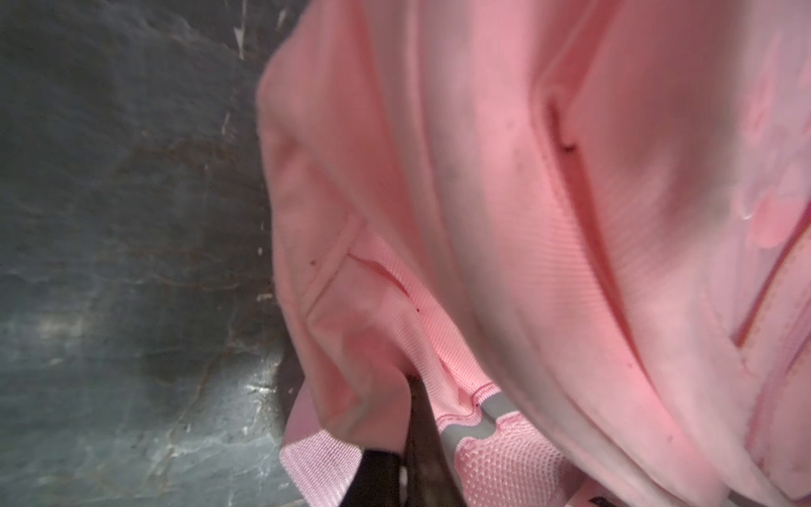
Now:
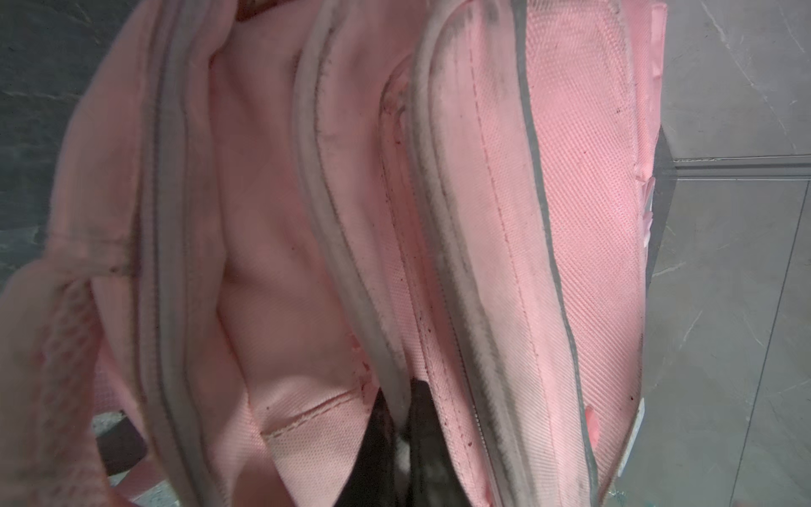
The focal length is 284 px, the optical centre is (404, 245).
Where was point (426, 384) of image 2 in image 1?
moved
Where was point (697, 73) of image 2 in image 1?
out of view
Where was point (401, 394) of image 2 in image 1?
moved
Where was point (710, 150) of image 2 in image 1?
out of view
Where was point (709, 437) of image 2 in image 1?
out of view
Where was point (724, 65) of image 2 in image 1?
out of view
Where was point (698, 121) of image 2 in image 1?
out of view
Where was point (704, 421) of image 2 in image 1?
out of view
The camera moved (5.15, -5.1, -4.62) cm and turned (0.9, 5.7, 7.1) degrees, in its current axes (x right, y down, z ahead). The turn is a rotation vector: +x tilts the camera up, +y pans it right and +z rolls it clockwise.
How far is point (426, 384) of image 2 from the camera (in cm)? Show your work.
In image 1: it moved, so can't triangulate
Depth by eye ≈ 8.8 cm
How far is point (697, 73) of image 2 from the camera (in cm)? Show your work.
In image 1: out of view, so can't triangulate
Depth by eye ≈ 43.4 cm
